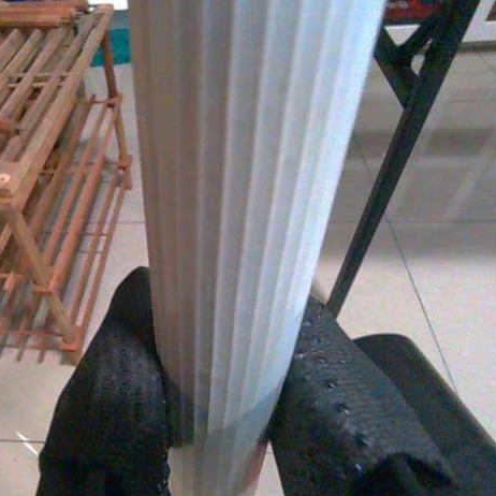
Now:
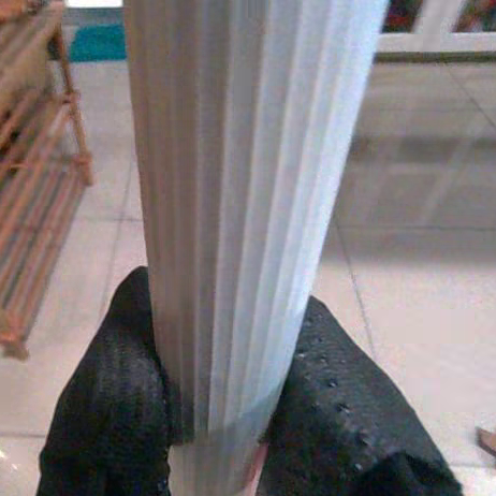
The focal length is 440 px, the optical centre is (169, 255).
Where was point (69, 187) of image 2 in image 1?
[115, 192]
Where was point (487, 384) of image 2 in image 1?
out of view
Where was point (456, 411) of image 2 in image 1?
out of view
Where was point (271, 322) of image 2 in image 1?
on the gripper
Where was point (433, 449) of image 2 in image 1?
on the gripper
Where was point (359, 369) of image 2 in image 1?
on the gripper
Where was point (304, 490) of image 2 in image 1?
on the gripper
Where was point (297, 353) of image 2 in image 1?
on the gripper
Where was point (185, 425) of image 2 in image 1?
on the gripper
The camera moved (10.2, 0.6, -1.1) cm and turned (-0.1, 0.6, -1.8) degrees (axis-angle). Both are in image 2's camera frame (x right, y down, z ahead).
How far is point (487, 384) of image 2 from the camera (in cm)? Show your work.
In image 1: out of view, so can't triangulate
Depth by eye ≈ 79.2 cm
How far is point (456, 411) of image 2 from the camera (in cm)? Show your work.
In image 1: out of view, so can't triangulate
Depth by eye ≈ 76.4 cm
